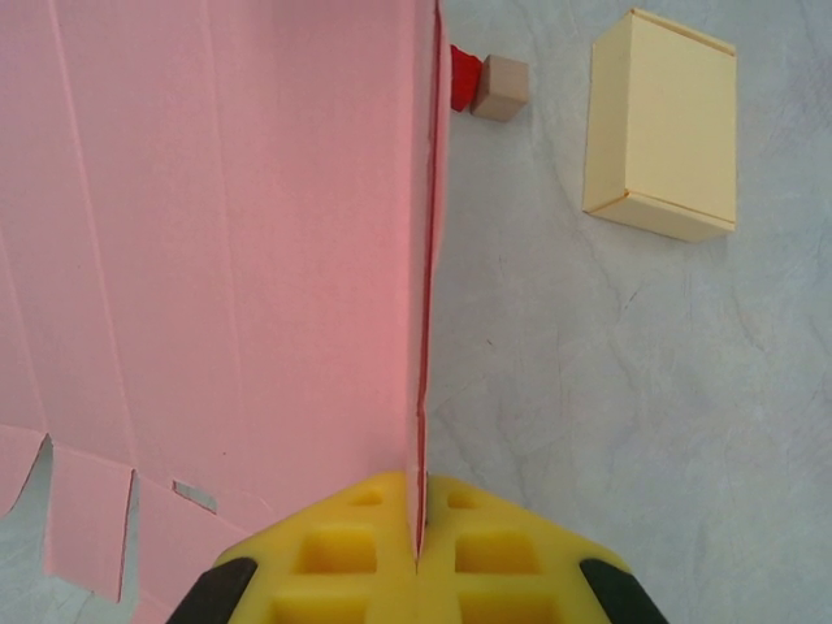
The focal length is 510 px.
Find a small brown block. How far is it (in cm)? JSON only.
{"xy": [503, 78], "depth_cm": 34.5}
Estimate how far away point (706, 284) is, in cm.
41.8
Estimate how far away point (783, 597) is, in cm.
39.8
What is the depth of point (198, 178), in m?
0.114
